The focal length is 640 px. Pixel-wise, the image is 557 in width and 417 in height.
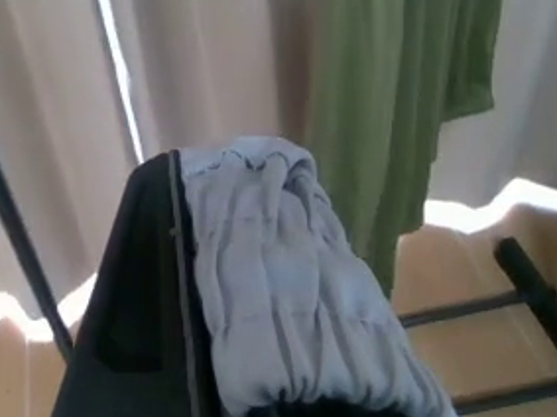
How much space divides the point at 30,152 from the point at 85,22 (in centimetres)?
21.5

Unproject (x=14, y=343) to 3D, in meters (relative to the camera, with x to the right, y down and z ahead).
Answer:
(-0.472, 0.244, 1.094)

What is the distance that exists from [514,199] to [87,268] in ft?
2.446

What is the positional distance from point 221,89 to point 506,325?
60.6cm

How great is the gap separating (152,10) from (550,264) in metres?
0.806

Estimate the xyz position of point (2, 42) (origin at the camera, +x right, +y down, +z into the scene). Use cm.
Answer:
(-32.9, -20.2, 72.5)

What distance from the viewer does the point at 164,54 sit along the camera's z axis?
2.663ft

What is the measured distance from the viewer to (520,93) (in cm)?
101.8

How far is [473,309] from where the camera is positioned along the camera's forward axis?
3.714ft

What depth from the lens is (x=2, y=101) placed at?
0.781 meters

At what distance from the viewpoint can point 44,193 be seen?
2.989 ft

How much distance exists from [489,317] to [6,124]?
81.7cm

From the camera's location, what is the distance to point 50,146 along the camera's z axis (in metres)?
0.851

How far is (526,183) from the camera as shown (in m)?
1.191

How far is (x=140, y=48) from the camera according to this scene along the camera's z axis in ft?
2.603

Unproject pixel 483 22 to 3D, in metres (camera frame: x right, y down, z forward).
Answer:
(0.197, -0.185, 0.688)

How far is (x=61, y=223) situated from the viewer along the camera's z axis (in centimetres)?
96.3
